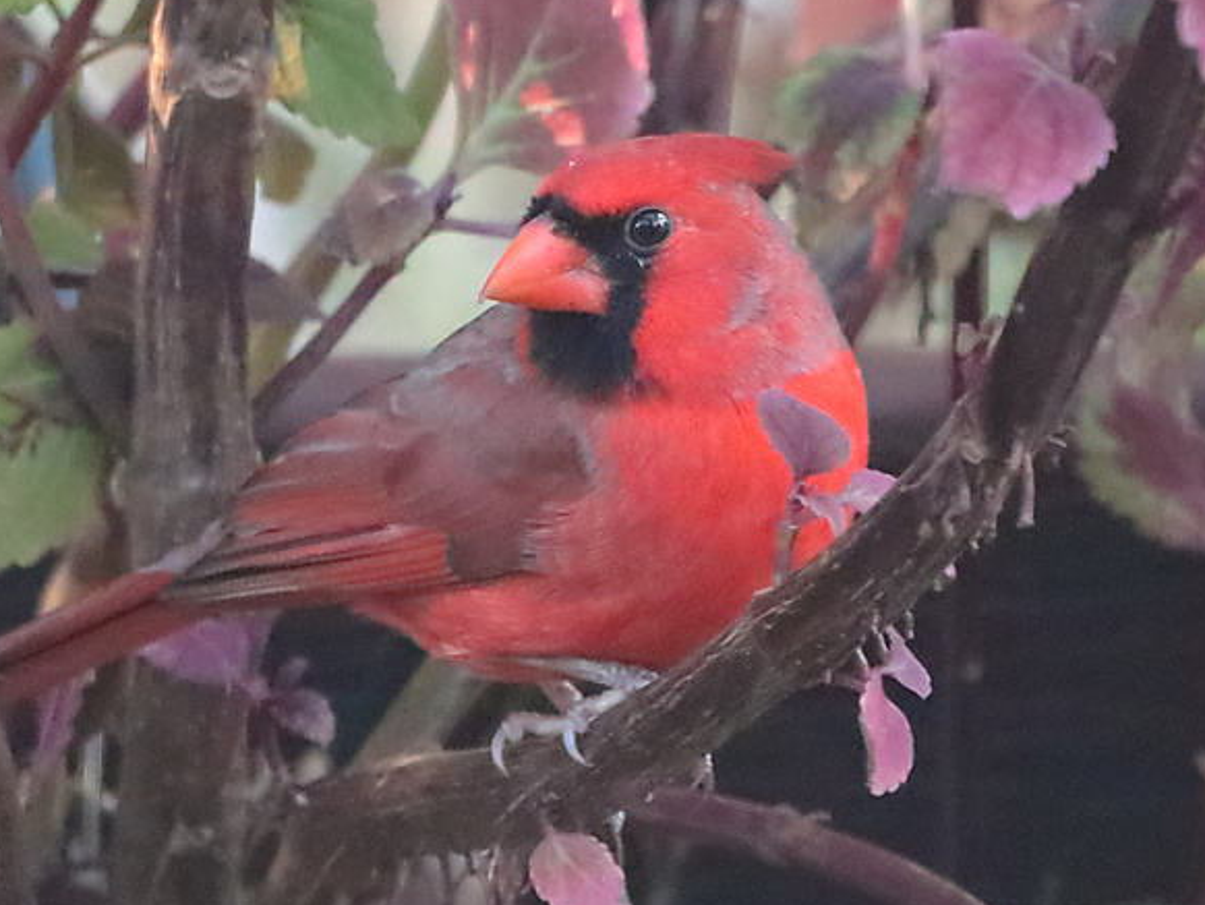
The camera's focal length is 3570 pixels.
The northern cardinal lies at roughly 834mm from the camera.
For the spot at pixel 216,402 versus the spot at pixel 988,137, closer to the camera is the spot at pixel 988,137.
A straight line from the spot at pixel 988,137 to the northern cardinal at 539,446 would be 266mm long.
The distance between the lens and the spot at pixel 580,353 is 841mm.
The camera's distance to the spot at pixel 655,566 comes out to 808mm.
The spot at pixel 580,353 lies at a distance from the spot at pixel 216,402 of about 109mm.
